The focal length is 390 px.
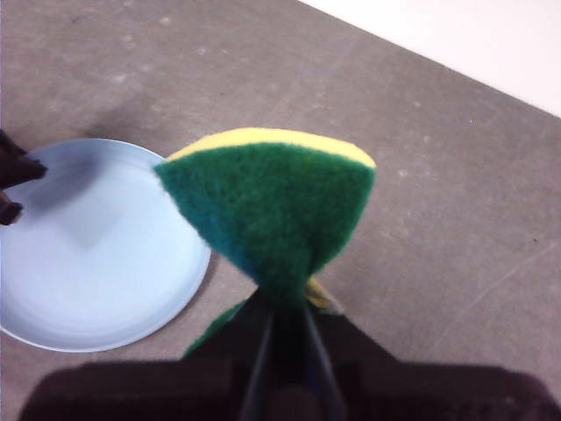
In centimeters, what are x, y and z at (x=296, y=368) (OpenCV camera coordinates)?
(0.3, 4.5, 11.1)

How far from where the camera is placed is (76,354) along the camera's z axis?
1.086 feet

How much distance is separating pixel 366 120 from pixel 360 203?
0.481m

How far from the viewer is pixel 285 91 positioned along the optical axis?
1.834ft

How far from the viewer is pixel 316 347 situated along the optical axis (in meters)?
0.086

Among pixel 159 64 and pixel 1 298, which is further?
pixel 159 64

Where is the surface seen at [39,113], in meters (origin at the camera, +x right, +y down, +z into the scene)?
(-0.283, -0.109, 0.452)

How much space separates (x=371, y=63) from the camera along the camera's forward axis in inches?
25.13

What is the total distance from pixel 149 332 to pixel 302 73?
1.384 ft

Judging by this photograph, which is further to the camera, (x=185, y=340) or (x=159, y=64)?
(x=159, y=64)

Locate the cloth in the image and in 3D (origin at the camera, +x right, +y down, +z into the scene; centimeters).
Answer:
(267, 211), at (-0.5, 0.1, 10.0)

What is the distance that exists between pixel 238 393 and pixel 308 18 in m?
0.701

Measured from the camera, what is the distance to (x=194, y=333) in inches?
14.18

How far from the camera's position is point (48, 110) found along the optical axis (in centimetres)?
45.7

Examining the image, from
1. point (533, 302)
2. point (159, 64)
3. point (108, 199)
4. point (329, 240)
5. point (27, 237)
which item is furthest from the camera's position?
point (159, 64)

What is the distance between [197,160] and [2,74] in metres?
0.511

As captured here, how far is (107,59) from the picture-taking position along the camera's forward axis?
1.705 ft

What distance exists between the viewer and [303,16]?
67.1 centimetres
